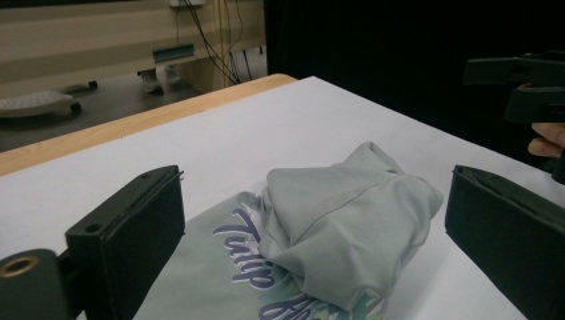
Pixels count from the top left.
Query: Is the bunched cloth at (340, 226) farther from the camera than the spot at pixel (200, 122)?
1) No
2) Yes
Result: 1
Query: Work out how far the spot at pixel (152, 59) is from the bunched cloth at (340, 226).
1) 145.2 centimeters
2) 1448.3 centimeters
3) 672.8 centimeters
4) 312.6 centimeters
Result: 1
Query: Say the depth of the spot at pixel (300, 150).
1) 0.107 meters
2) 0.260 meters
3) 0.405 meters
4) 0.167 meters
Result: 3
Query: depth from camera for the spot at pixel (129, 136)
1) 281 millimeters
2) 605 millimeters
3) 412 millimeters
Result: 3
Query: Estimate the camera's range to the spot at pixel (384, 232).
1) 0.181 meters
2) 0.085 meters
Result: 1
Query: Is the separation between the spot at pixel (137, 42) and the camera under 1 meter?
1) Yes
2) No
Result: 2
